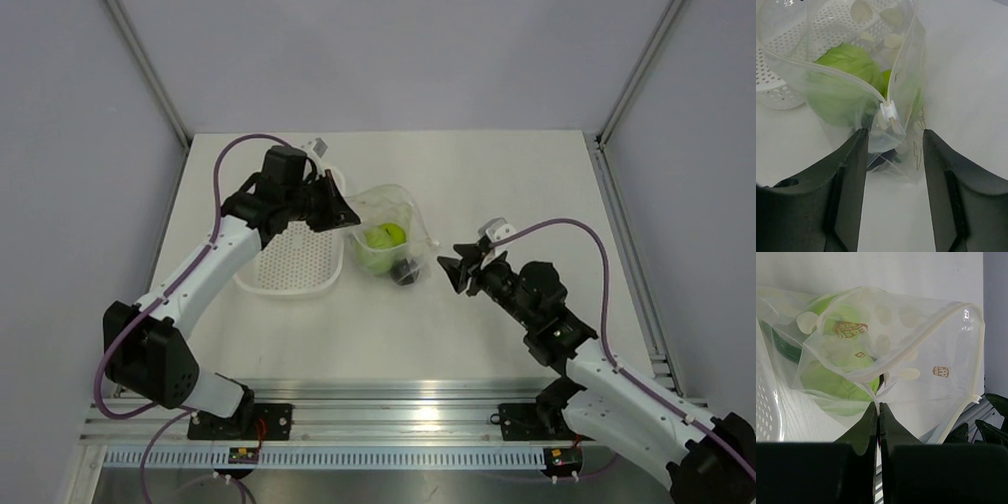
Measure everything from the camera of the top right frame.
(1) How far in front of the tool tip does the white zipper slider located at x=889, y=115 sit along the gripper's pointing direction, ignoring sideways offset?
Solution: 0.02 metres from the fingertips.
